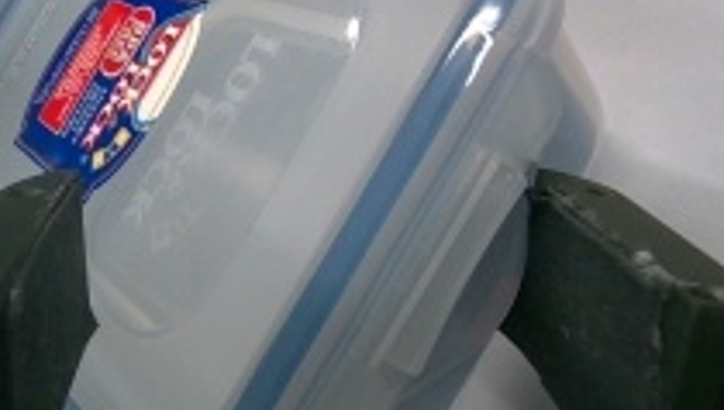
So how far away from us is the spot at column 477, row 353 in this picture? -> 12.1 centimeters
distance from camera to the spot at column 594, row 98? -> 13.4 centimeters
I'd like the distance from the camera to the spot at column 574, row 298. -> 8.8 centimeters
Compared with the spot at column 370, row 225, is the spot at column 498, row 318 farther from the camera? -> Yes
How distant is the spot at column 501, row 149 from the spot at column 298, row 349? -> 3.4 centimeters
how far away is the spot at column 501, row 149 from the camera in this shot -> 9.2 centimeters
